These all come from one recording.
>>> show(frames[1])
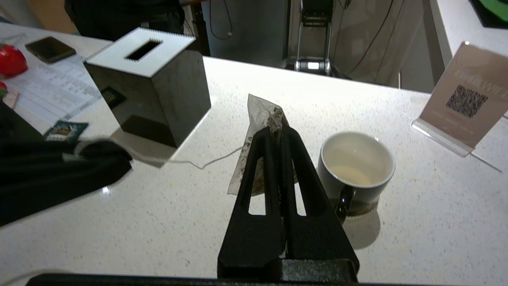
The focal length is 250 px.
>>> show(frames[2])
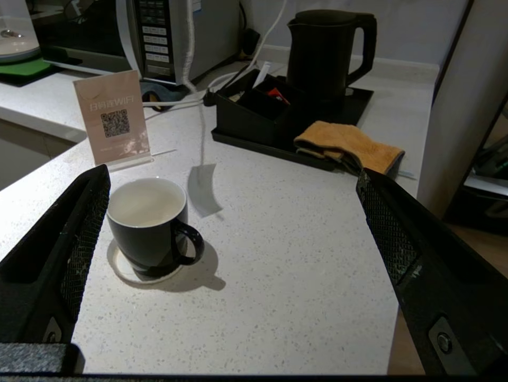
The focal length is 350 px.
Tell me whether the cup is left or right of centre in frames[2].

Left.

